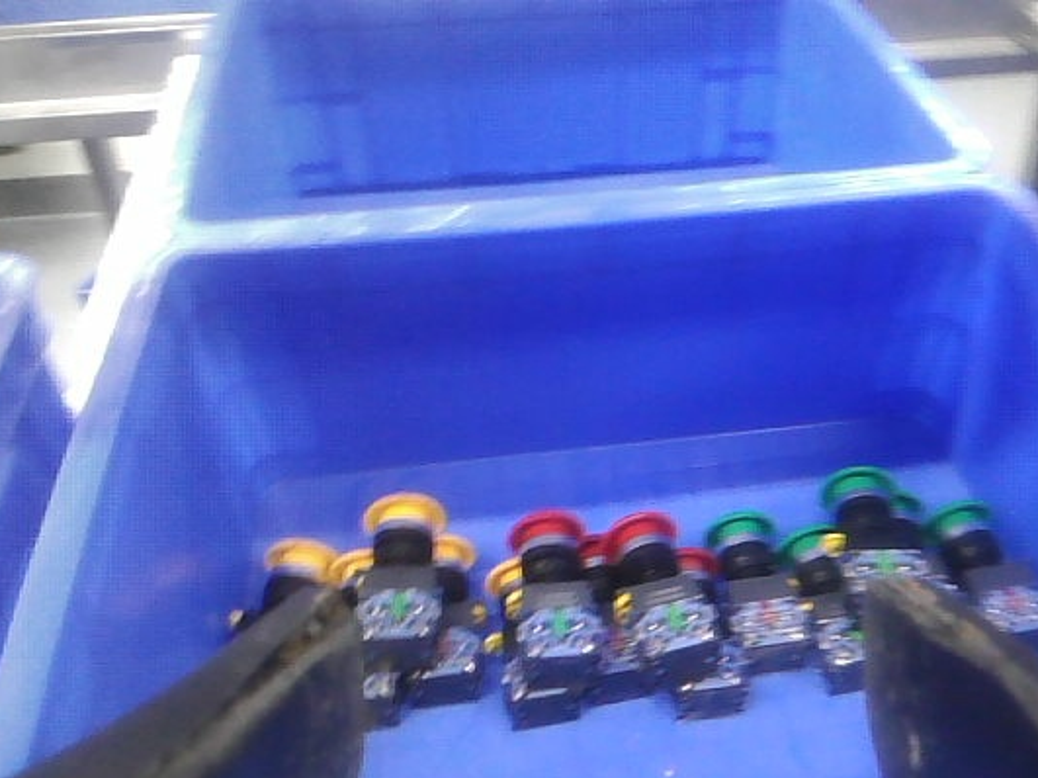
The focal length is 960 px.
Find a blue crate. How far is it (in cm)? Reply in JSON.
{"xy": [345, 106], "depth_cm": 72.5}
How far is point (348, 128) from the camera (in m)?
0.736
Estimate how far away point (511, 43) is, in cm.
71.9
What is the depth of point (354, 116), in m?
0.731
